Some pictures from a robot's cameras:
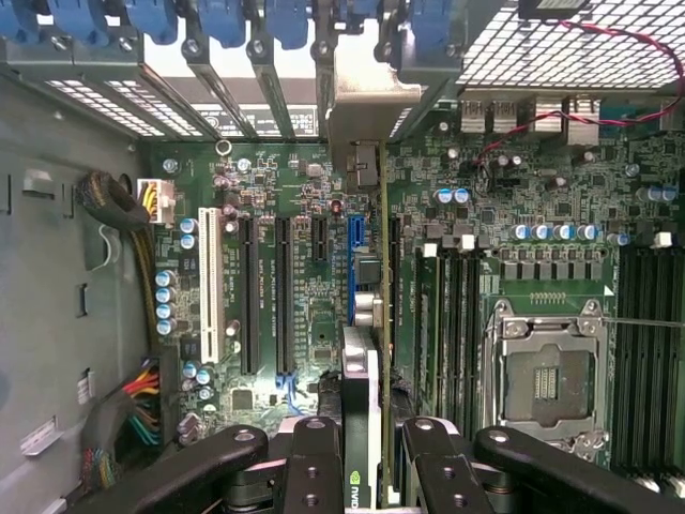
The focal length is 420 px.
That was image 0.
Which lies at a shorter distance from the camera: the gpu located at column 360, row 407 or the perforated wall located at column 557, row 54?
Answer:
the gpu
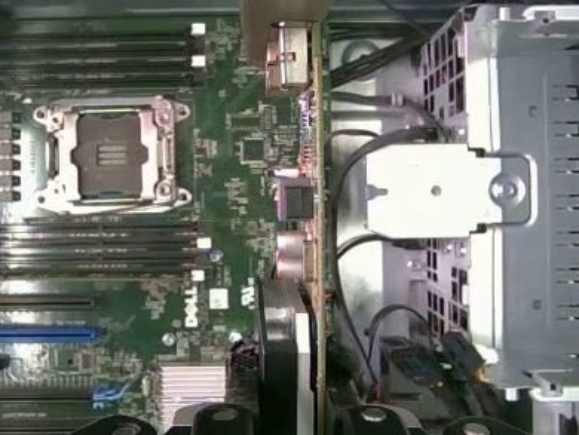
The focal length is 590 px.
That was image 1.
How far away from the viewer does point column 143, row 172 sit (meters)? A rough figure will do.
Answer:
0.37 meters
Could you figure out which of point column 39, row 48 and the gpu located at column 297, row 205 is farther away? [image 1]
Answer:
point column 39, row 48
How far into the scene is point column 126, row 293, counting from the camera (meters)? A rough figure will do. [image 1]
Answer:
0.38 meters
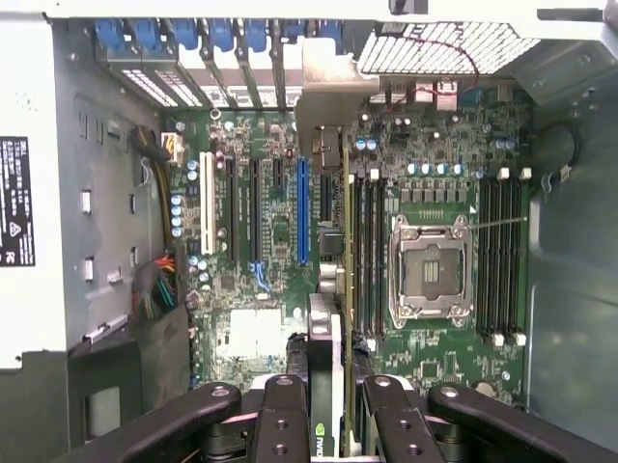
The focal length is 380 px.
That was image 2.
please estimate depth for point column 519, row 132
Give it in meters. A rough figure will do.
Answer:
0.34 meters
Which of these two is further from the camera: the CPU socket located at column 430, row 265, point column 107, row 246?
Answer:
the CPU socket located at column 430, row 265
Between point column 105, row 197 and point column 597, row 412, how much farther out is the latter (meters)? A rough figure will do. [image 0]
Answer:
0.08 meters
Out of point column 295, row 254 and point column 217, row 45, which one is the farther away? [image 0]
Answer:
point column 295, row 254
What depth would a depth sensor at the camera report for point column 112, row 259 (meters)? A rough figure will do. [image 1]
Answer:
0.38 meters
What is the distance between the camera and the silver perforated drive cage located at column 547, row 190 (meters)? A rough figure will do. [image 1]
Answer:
0.31 meters
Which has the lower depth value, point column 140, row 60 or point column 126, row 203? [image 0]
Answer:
point column 140, row 60
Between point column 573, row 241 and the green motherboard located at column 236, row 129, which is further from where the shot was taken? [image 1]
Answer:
the green motherboard located at column 236, row 129
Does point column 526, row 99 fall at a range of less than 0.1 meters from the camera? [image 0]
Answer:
no
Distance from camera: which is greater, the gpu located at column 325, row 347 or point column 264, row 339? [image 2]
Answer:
point column 264, row 339
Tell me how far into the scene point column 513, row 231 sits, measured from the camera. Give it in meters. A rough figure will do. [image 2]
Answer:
0.34 meters
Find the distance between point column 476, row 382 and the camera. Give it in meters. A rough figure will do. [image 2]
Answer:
0.35 meters
